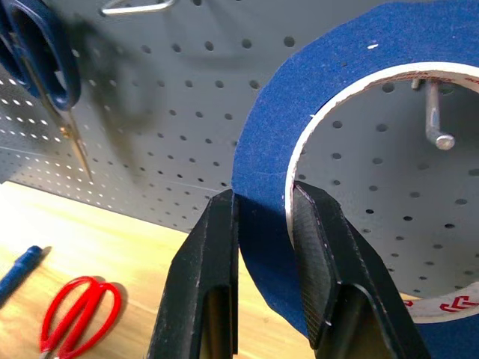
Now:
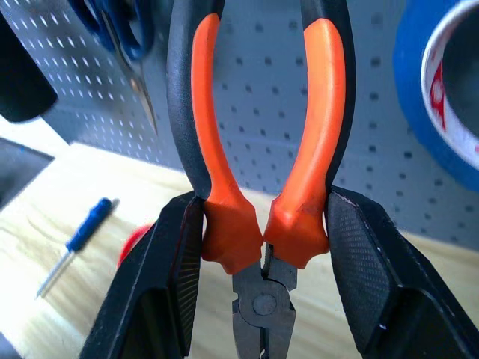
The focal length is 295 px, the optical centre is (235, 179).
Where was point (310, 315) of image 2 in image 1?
out of view
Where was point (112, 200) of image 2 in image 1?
[44, 249]
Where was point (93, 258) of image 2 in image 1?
[13, 317]
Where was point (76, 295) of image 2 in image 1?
out of view
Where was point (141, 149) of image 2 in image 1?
[80, 192]
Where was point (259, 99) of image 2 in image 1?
[194, 147]
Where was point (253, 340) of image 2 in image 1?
out of view
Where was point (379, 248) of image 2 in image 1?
on the gripper
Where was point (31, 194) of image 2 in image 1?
out of view
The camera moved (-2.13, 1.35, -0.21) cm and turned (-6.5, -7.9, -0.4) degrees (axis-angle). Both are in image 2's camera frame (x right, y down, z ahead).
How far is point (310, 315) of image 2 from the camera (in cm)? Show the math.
In image 1: out of view, so can't triangulate
Depth by eye ≈ 26.6 cm
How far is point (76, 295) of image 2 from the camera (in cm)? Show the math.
In image 1: out of view, so can't triangulate
Depth by eye ≈ 36.9 cm
